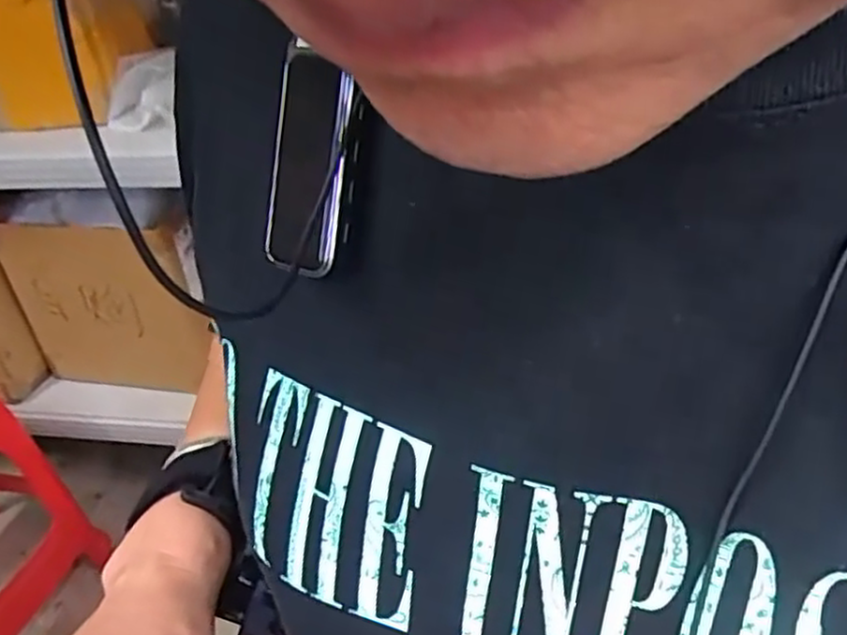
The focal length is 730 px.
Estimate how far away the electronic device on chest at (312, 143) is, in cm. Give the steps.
Opposite edges: (328, 62), (304, 276)
True size ≈ 6.0 cm
Size in pixels = √((328 - 304)² + (276 - 62)²) = 215 px
Depth = focal length × true size / size in pixels = 730 × 6.0 / 215 = 20.4 cm
